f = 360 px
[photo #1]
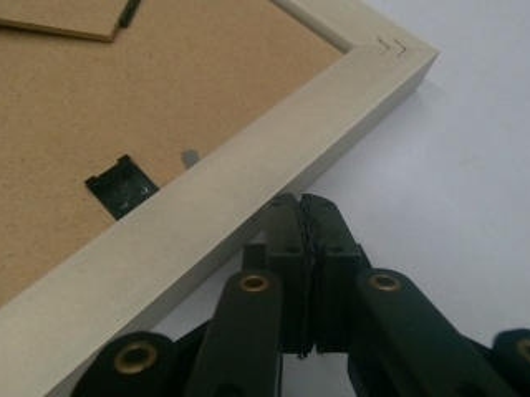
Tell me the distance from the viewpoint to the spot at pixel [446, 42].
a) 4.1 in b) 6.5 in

b)

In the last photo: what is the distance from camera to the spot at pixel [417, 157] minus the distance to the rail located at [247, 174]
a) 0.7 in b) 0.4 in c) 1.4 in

c)

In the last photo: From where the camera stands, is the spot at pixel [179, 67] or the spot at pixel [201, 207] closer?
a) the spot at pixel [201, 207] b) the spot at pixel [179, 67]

a)

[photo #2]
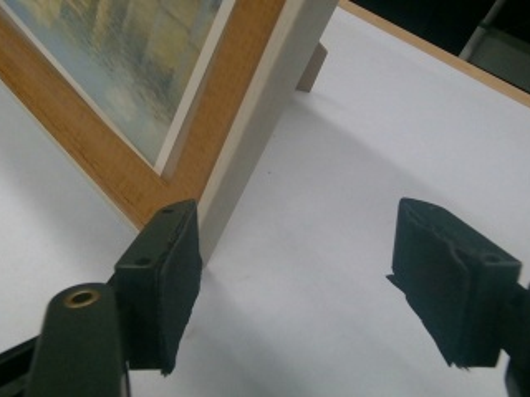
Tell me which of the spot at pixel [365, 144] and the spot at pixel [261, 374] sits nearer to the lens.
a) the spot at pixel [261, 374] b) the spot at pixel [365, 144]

a)

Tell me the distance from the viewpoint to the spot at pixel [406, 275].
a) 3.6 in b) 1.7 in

a)

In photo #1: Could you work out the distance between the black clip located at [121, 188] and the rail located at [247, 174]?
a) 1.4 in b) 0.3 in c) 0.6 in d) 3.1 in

a)

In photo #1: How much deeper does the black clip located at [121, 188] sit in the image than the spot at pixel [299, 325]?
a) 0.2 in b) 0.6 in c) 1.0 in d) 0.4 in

c)

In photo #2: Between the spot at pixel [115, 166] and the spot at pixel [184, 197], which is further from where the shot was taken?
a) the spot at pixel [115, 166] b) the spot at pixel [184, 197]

a)

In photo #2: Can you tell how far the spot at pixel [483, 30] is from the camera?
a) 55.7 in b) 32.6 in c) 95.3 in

a)

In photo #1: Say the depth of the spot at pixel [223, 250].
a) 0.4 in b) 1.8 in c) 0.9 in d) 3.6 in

d)

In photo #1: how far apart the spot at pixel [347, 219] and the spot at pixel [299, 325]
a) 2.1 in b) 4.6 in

a)

